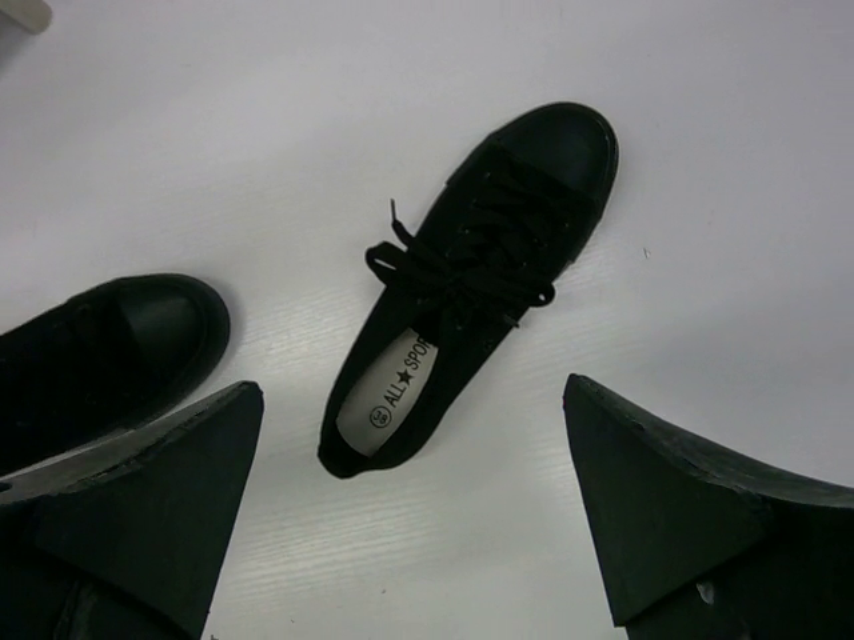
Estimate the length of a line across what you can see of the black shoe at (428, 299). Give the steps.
True size ≈ 23.3 cm
Opposite edges: (324, 418), (594, 112)
Apparent size = √((594 - 324)² + (418 - 112)²) = 408 px
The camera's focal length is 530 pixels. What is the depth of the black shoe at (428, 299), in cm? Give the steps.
Distance = focal length · true size / apparent size = 530 · 23.3 / 408 = 30.3 cm
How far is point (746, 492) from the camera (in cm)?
6.7
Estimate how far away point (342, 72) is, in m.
0.352
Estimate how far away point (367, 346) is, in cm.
29.6
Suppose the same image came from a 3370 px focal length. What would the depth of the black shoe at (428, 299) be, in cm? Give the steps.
Distance = focal length · true size / apparent size = 3370 · 23.3 / 408 = 192.5 cm
